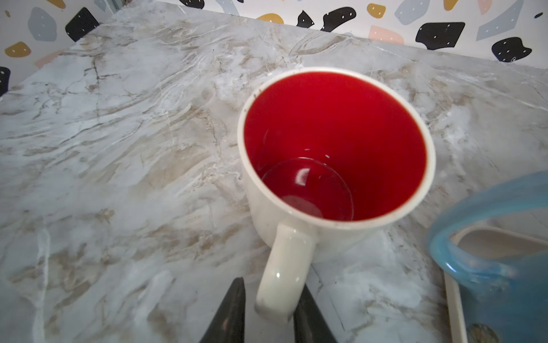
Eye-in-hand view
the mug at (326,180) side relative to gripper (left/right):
Right.
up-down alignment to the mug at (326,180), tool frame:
Up 20 mm.
